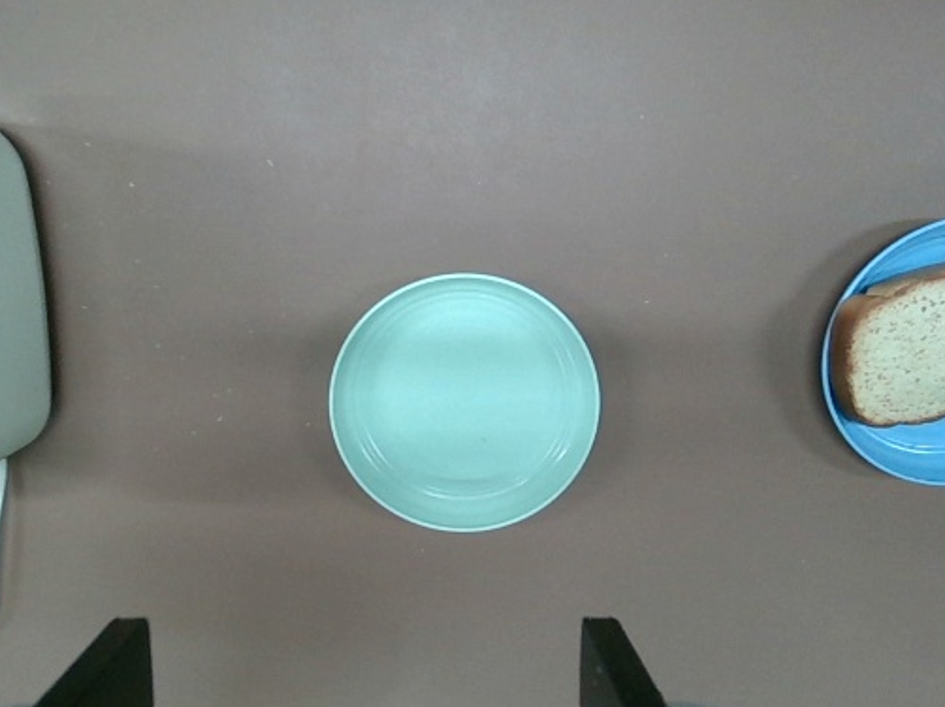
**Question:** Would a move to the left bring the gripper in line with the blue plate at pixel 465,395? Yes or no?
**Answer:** no

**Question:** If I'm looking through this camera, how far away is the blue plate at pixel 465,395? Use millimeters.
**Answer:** around 556 mm

